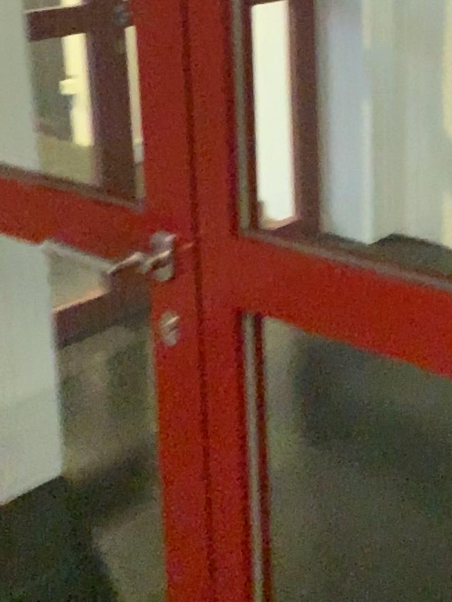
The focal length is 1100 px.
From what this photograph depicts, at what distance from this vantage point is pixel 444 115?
13.8ft

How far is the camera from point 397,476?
2870mm

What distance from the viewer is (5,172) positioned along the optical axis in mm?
1654

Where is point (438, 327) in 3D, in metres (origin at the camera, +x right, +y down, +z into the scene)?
(0.22, 0.03, 1.13)

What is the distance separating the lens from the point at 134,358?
3.34 meters

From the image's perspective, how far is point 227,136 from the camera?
127 centimetres

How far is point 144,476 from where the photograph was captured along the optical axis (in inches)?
118

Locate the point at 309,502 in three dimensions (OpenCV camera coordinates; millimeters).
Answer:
(208, 491, 2780)

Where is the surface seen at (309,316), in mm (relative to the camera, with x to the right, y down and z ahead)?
(96, 18, 1263)

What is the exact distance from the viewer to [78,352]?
10.2ft

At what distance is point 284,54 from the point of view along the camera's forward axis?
4298 mm

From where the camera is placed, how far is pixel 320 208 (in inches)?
181
